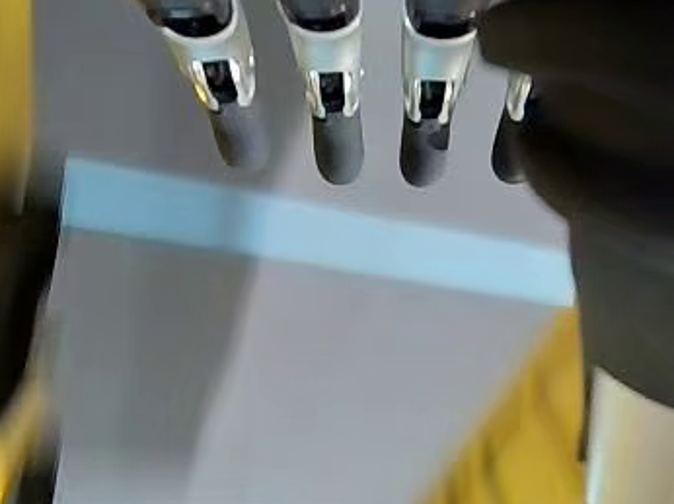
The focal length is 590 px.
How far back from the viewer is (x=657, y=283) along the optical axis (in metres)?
0.069

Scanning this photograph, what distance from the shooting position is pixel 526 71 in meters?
0.068

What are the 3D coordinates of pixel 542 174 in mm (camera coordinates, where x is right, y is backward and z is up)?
(27, -75, 10)

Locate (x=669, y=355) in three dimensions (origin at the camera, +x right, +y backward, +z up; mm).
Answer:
(48, -79, -15)

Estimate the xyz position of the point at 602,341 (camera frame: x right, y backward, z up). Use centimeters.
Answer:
(4.2, -8.7, -1.4)

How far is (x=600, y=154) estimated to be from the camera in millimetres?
69

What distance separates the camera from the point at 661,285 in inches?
2.70

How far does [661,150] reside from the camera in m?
0.062

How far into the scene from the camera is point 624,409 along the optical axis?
0.308ft

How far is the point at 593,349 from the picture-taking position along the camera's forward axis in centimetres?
9.1

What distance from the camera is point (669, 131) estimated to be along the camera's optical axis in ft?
0.192

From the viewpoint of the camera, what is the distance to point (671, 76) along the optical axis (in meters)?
0.052
